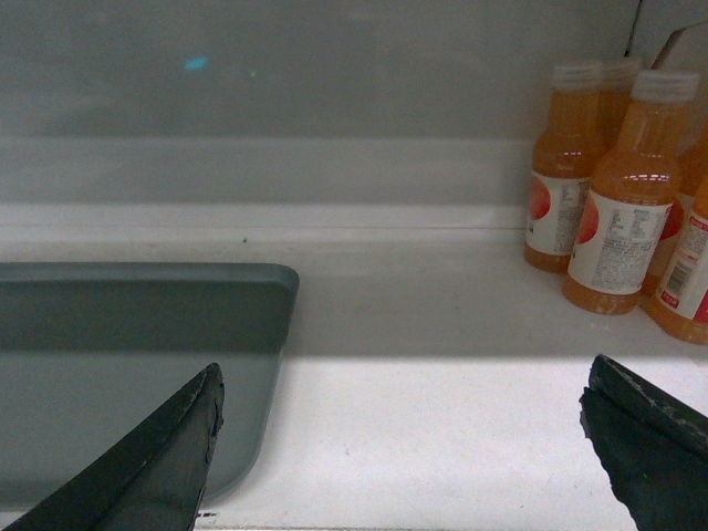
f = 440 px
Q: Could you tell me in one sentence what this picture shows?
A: Two dark gripper fingers reach over a white surface with a grey tray on the left and a cluster of orange drink bottles with white caps on the right.
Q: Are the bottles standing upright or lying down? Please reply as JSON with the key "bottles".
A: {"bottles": "upright"}
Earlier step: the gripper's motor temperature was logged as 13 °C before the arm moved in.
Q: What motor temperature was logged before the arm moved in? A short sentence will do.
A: The motor temperature was logged as 13 °C.
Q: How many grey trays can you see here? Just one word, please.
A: One
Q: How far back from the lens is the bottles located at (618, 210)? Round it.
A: 35 cm
